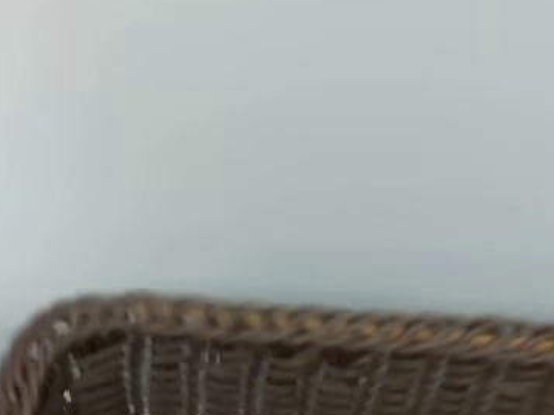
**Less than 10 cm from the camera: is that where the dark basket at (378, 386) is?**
No

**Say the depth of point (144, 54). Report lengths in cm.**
Approx. 29.1 cm

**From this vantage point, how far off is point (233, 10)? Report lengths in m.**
Approx. 0.279 m

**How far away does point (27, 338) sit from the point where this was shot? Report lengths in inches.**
Approx. 12.0 in

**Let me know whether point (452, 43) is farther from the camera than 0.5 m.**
No

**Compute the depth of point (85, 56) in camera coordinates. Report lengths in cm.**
Approx. 29.1 cm

